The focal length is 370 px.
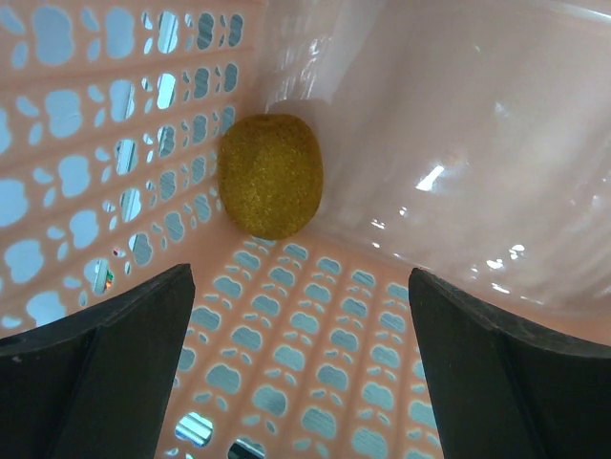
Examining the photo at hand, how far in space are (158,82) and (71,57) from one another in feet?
0.133

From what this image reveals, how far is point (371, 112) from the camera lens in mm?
202

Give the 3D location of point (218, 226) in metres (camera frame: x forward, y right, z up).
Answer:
(0.219, -0.051, 0.003)

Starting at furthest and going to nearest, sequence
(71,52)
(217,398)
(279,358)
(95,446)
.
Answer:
1. (279,358)
2. (217,398)
3. (71,52)
4. (95,446)

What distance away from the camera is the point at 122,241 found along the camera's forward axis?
0.162 meters

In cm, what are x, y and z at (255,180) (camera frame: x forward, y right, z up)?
(19.2, -2.6, 2.6)

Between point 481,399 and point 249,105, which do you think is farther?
point 249,105

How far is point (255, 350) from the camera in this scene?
18.7 cm

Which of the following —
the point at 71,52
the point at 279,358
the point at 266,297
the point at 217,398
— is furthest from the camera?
the point at 266,297

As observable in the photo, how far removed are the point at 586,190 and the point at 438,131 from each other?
80 millimetres

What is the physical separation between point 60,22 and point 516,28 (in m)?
0.177

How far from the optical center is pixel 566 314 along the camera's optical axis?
22.4 cm

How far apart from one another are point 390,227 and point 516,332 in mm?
152

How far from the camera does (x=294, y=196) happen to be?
198 mm

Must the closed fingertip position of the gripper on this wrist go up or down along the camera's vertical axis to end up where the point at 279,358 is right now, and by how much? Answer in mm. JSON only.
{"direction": "down", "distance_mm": 46}

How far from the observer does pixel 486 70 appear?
0.579 feet

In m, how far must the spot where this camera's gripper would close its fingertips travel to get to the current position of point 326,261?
0.094

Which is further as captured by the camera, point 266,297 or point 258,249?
point 258,249

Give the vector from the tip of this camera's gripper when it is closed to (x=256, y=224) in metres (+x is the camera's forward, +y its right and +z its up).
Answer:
(0.053, -0.024, 0.021)

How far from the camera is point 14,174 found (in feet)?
0.360

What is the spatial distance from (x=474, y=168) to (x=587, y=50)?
6.8 centimetres

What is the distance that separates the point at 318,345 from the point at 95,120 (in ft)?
0.472

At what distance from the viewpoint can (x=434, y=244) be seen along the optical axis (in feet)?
0.750

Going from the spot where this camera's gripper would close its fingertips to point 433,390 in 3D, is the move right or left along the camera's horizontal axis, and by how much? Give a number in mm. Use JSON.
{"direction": "right", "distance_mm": 44}

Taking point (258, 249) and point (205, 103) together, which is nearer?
point (205, 103)

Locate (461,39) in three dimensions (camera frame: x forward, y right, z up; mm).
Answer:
(173, 73, 89)

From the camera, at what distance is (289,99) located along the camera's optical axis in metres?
0.212
